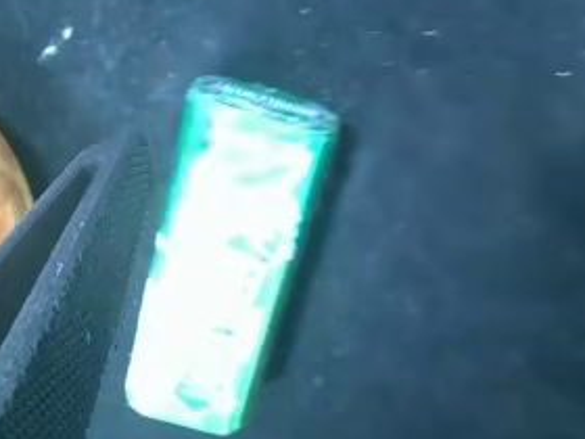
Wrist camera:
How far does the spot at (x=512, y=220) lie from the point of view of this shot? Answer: ~151 mm
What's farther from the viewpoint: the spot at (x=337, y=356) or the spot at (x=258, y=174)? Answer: the spot at (x=337, y=356)
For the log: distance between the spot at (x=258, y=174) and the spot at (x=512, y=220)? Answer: ~59 mm
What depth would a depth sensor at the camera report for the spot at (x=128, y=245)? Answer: ~117 mm
